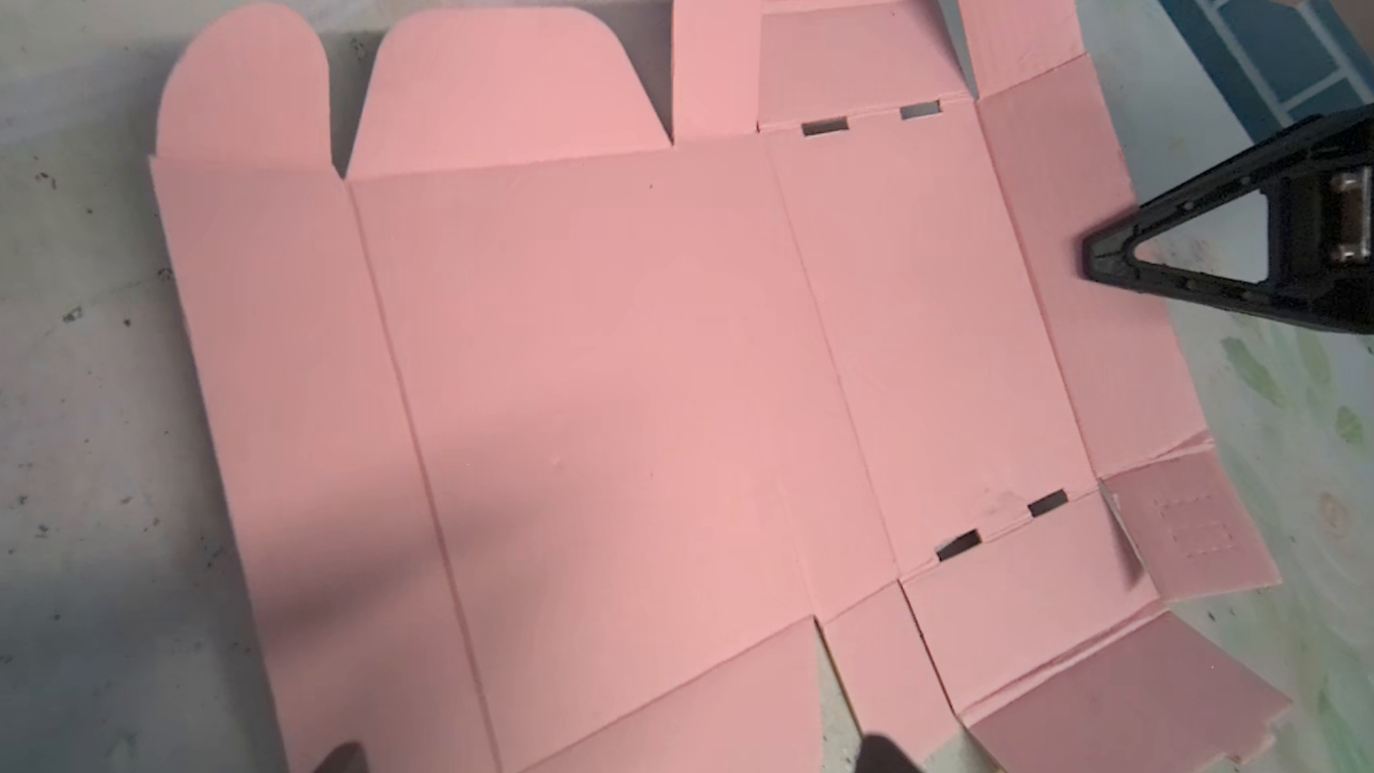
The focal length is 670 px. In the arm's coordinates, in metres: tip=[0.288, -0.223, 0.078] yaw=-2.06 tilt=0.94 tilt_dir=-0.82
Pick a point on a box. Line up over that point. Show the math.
Box: at (610, 370)
Spot straight below the gripper: (476, 743)
Gap right in the picture: about 0.031 m
Gap up in the picture: about 0.089 m
Picture right, in the arm's axes = (cos(yaw), sin(yaw)) = (cos(-2.06), sin(-2.06)) = (-0.470, -0.883)
Picture up, in the arm's axes = (-sin(yaw), cos(yaw)) = (0.883, -0.470)
Move = gap right * picture right + gap up * picture up = 0.031 * (-0.470, -0.883) + 0.089 * (0.883, -0.470) = (0.064, -0.069) m
Goal = tip + move = (0.288, -0.223) + (0.064, -0.069) = (0.352, -0.292) m
Length of the move = sqrt(0.064^2 + (-0.069)^2) = 0.094 m
Lined up before the move (within 0.02 m)? 0.094 >= 0.02, so no
